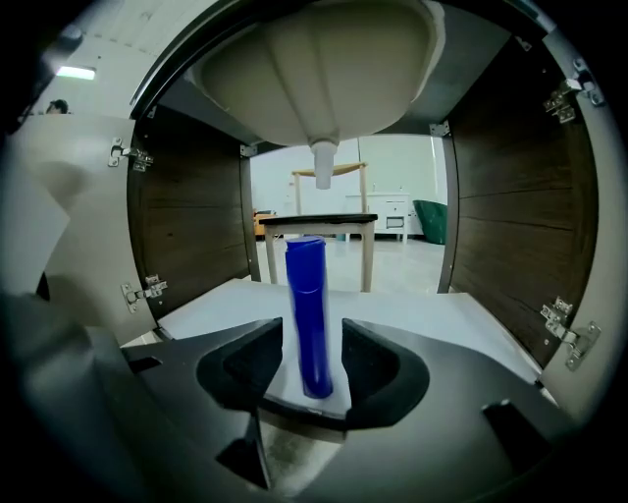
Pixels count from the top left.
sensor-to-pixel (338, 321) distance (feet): 0.9
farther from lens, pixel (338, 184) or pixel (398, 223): pixel (338, 184)
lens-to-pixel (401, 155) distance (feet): 7.3
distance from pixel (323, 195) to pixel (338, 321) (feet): 9.2
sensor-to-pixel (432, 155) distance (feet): 6.7
